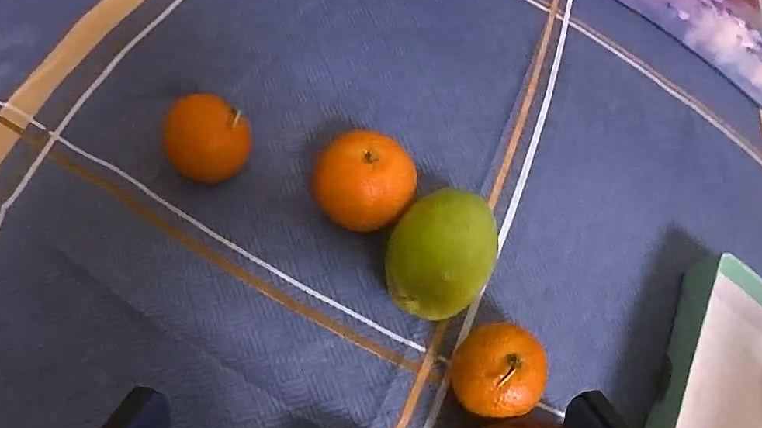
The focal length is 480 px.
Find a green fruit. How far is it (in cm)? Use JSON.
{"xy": [442, 249], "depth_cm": 15.6}
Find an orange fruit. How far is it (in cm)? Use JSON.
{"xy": [365, 176], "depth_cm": 16.6}
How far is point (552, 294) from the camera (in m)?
0.190
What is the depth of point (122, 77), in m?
0.195
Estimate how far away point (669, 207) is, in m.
0.214
